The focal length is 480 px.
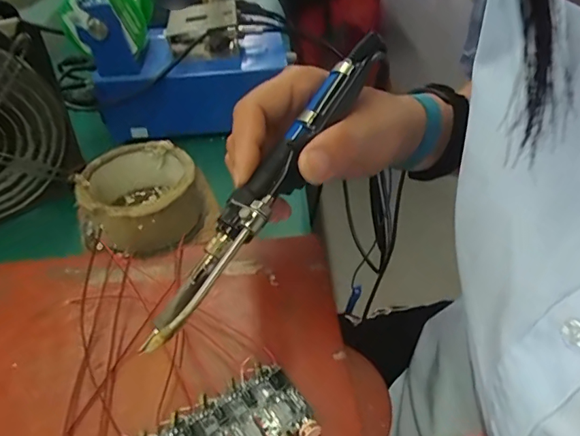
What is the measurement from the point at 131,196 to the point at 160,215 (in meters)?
0.09

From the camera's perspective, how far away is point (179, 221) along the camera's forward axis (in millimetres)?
368

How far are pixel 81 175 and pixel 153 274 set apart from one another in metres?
0.12

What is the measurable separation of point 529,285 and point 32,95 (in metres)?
0.40

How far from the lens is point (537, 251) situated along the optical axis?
21.9cm

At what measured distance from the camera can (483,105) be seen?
11.11 inches

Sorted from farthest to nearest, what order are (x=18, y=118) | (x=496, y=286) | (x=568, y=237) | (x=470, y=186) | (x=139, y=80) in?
(x=139, y=80) > (x=18, y=118) > (x=470, y=186) > (x=496, y=286) > (x=568, y=237)

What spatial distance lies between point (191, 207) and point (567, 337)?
10.48 inches

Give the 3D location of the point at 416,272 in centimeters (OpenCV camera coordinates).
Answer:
(16.2, 6.9, 61.7)

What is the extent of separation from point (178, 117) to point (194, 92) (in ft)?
0.10

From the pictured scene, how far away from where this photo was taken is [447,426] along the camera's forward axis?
31.8cm

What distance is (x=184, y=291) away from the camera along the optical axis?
0.23 m

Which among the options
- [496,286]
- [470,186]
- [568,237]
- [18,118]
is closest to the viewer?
[568,237]

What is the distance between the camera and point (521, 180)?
0.780 ft

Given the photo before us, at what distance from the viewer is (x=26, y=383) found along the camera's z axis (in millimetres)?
252

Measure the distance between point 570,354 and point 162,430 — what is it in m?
0.18

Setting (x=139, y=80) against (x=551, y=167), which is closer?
(x=551, y=167)

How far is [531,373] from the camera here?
208mm

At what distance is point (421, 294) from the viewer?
62.0cm

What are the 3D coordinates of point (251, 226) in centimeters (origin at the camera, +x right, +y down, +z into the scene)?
(-1.8, 0.4, 22.6)

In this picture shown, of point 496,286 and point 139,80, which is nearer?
point 496,286

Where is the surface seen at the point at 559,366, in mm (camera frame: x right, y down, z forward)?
(110, 61, 198)

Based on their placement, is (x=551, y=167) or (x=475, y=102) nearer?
(x=551, y=167)
